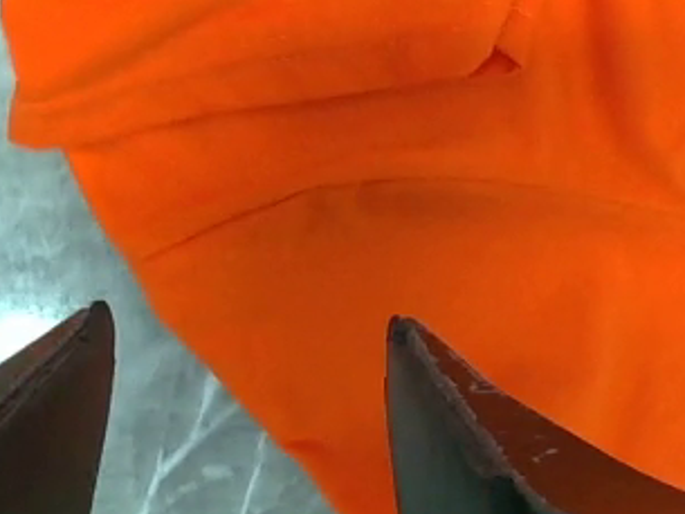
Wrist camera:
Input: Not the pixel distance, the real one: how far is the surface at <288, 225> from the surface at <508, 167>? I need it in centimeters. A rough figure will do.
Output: roughly 7 centimeters
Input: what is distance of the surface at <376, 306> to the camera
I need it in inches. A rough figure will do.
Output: roughly 10 inches
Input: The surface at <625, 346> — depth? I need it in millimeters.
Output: roughly 279 millimeters
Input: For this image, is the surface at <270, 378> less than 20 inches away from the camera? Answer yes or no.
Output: yes
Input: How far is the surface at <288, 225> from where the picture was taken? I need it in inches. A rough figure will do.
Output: roughly 10 inches
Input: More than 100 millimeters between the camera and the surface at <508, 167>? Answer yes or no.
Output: yes
